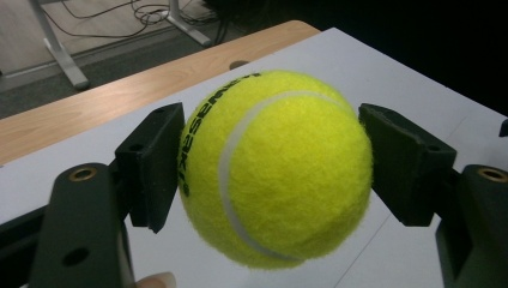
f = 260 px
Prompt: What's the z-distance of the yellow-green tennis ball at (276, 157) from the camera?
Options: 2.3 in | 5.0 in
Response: 2.3 in

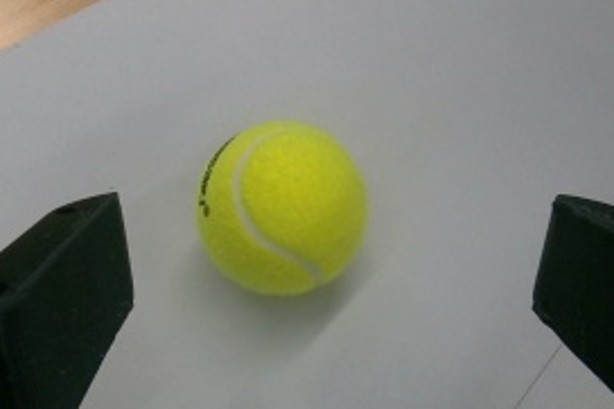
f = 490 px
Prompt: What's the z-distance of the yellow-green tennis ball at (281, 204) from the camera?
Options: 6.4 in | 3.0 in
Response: 6.4 in

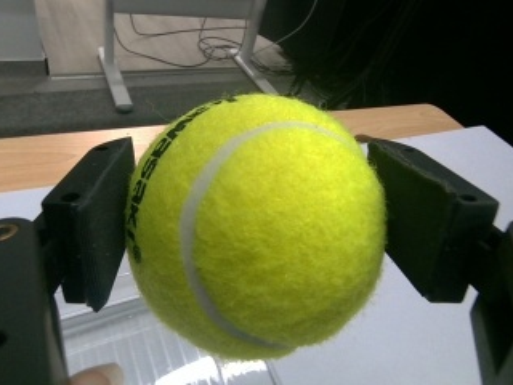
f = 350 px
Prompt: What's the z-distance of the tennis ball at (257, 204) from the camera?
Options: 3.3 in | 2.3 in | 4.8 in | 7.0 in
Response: 2.3 in

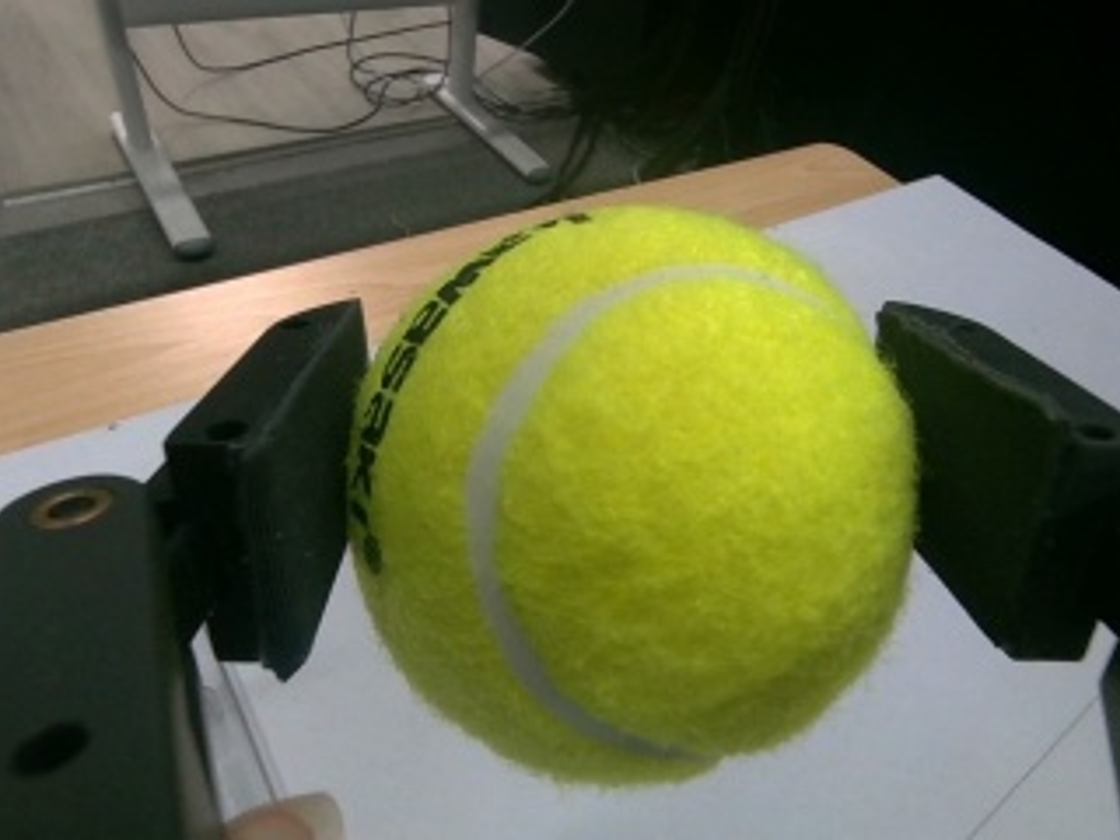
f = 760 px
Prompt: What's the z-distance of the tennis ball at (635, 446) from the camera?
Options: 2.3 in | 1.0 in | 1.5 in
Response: 2.3 in

